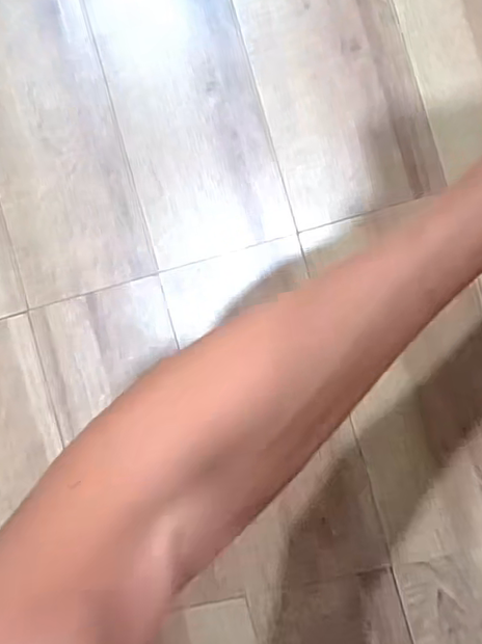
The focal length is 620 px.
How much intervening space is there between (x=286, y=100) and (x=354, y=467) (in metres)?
0.329

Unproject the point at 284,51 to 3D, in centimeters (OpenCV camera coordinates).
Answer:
(3.8, -23.9, 52.7)

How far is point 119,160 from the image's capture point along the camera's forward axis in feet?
1.834

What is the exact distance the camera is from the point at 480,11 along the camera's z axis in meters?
0.508

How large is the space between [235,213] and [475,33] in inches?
9.96

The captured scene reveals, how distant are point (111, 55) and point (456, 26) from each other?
303 mm

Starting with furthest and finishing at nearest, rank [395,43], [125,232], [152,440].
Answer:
[125,232]
[395,43]
[152,440]

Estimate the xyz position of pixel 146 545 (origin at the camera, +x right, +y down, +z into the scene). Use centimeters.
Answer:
(-3.6, 8.4, 24.8)

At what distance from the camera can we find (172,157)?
1.821ft

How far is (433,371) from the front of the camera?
549 mm

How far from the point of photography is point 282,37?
525 mm

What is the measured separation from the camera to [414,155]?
0.531m

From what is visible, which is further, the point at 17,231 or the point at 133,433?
the point at 17,231

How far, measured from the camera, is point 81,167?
562 mm

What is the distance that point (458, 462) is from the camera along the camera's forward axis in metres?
0.561

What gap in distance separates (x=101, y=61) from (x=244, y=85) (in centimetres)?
13.5

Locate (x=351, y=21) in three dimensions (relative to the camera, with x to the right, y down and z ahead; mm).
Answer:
(96, -260, 518)

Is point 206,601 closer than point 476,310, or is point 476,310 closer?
point 476,310

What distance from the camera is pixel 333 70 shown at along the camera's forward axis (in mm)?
523

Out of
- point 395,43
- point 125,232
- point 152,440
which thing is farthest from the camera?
point 125,232

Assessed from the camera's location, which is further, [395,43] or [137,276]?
[137,276]

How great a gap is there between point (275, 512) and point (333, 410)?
1.008 feet
